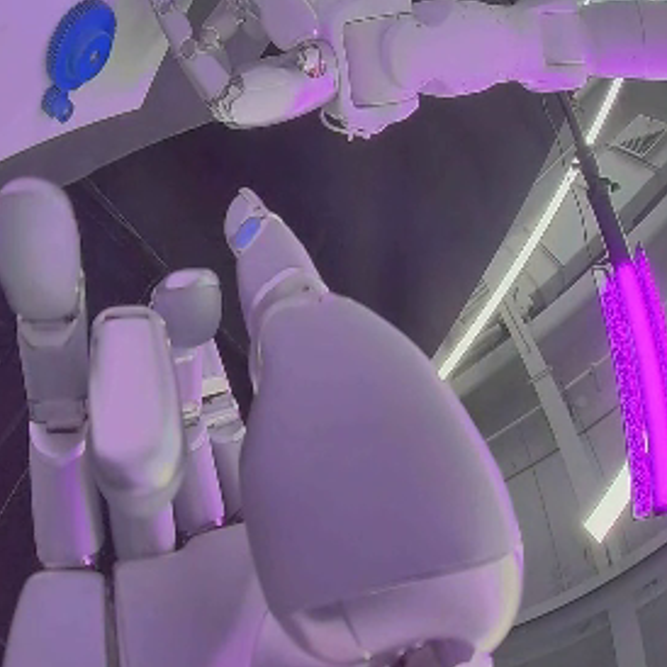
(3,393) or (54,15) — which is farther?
(3,393)

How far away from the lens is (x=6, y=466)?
0.42m

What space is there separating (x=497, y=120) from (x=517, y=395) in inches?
81.27

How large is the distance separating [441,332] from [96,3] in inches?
50.79

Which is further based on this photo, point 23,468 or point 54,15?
point 23,468

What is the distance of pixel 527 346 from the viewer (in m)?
2.34

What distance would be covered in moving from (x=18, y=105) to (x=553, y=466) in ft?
9.30

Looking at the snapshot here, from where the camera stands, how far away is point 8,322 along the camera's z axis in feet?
1.60

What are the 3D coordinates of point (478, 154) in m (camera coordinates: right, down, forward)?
(0.512, -0.484, 1.026)

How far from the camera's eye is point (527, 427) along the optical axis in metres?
2.44

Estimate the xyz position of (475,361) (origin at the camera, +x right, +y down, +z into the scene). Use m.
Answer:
(1.378, 0.217, 3.053)

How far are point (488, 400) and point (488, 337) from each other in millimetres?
517

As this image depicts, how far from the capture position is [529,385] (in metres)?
2.45

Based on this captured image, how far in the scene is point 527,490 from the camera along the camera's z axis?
219.9 cm

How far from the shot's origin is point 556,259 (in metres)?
3.23

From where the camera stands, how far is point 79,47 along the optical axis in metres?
0.15

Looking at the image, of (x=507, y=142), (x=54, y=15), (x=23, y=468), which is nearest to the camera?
(x=54, y=15)

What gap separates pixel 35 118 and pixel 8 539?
0.66 meters

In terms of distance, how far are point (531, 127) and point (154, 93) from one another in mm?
1258

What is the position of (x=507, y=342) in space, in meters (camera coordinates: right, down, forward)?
(1.553, 0.065, 2.746)

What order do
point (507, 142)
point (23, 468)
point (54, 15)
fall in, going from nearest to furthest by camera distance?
point (54, 15)
point (23, 468)
point (507, 142)

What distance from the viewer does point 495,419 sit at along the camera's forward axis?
2.65 meters

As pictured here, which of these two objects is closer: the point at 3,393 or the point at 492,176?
the point at 3,393
